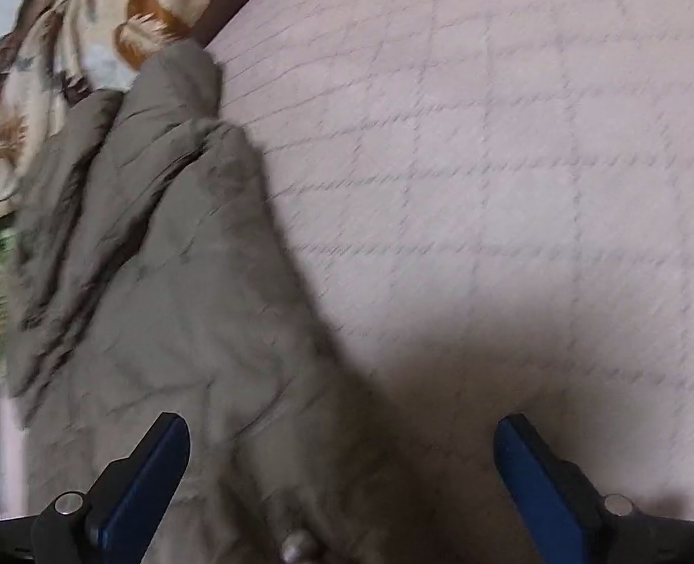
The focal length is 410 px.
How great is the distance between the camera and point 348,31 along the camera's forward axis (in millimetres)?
246

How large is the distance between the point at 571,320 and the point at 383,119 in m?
0.132

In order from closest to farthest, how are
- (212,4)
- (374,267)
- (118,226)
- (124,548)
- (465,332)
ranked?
(124,548) < (465,332) < (374,267) < (118,226) < (212,4)

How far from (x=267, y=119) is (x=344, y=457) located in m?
0.233

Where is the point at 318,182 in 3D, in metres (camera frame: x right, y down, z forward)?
(-0.014, -0.051, 0.207)

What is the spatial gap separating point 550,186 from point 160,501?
0.149 meters

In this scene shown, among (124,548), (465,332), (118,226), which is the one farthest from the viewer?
(118,226)

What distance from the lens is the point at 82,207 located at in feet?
0.981

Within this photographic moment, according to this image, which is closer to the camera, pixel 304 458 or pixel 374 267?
pixel 304 458

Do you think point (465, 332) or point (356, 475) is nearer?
point (356, 475)

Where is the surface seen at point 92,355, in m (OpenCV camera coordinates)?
(-0.195, 0.054, 0.269)

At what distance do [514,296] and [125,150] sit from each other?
29.1 centimetres

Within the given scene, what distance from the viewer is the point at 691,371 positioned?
0.267 ft

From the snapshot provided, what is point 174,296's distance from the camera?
0.608 ft

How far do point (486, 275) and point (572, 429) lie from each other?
58mm

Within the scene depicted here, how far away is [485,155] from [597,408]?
0.099m

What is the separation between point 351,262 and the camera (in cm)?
17.6

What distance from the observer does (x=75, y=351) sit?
319mm

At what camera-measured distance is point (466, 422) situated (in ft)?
0.396

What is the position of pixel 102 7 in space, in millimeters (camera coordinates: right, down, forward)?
(-341, -396, 412)

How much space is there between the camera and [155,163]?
25.4 centimetres

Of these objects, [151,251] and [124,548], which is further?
[151,251]

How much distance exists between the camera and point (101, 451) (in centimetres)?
20.3
